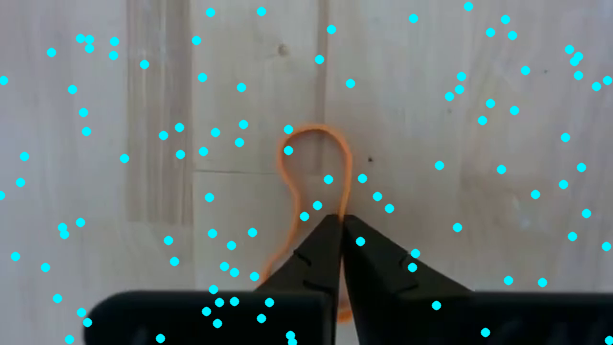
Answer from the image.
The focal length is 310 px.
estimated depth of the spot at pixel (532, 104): 84 millimetres
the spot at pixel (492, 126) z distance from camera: 86 millimetres
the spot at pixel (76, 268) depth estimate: 112 millimetres
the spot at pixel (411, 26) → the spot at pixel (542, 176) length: 56 millimetres
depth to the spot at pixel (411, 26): 84 millimetres
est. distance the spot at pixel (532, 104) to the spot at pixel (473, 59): 20 millimetres
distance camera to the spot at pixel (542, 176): 87 millimetres
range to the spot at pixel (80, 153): 103 millimetres
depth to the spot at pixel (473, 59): 84 millimetres
